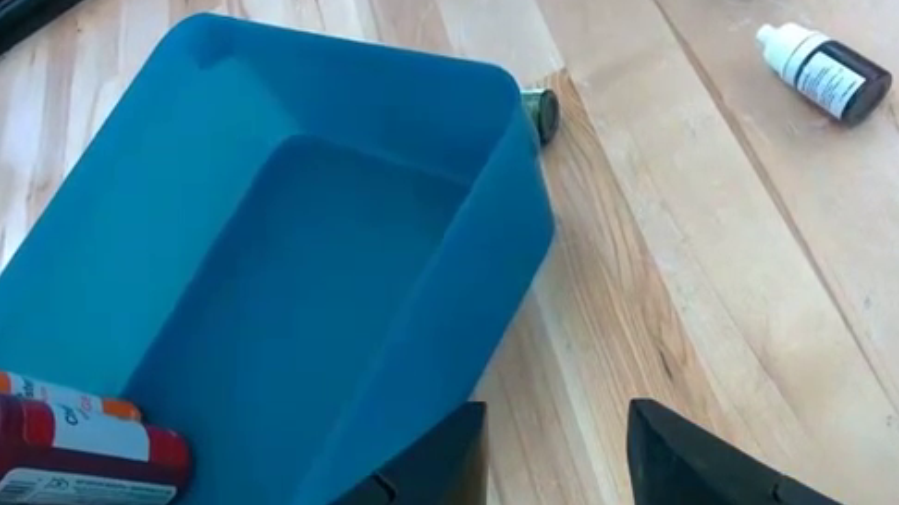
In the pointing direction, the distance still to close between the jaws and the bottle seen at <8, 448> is 2.6 in.
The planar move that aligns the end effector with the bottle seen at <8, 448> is 6.6 in left and 1.8 in down.
